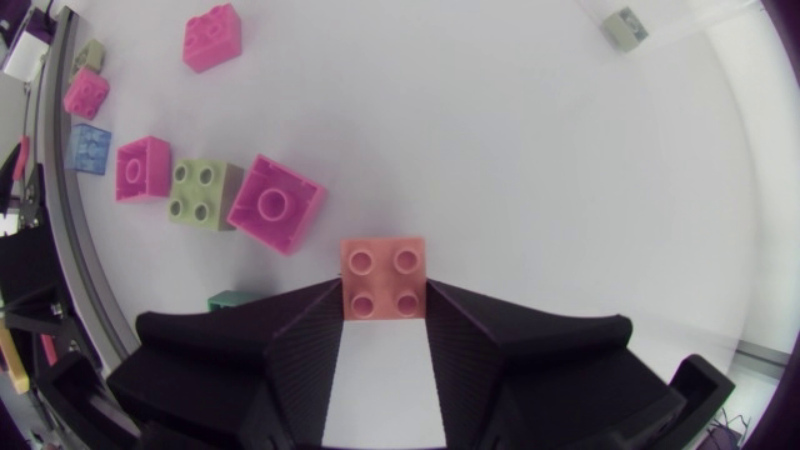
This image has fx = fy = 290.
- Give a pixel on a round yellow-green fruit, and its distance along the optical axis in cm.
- I don't see any round yellow-green fruit in this image.
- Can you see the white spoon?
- No.
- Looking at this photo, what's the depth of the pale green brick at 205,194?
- 10.8 cm.
